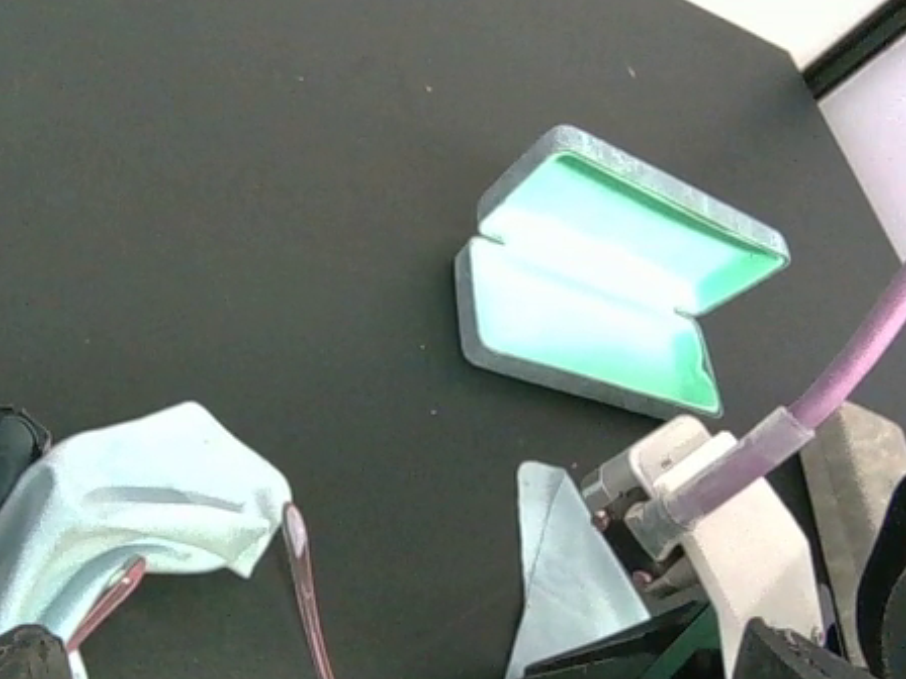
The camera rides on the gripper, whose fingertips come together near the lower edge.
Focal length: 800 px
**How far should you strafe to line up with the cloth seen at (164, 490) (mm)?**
Left 80 mm

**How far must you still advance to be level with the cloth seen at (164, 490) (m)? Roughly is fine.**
Approximately 0.15 m

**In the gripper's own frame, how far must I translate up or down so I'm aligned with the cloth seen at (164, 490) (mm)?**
Down 67 mm

